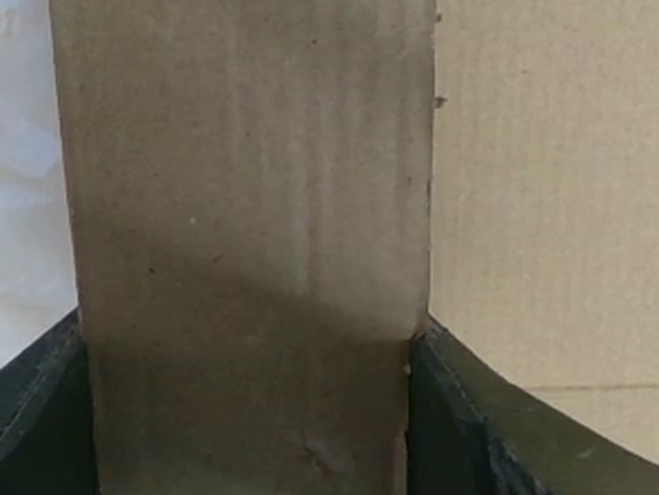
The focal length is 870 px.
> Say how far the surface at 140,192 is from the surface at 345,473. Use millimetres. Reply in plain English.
The vector from the surface at 140,192 to the surface at 345,473 has a length of 50 mm.
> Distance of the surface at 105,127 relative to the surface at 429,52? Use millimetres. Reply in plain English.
The direct distance between the surface at 429,52 and the surface at 105,127 works out to 43 mm.
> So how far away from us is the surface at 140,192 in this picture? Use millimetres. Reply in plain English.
Measured from the camera, the surface at 140,192 is 115 mm away.
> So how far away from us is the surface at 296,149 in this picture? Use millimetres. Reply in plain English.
The surface at 296,149 is at a depth of 114 mm.
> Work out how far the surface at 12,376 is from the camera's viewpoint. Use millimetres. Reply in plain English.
The distance between the lens and the surface at 12,376 is 106 mm.
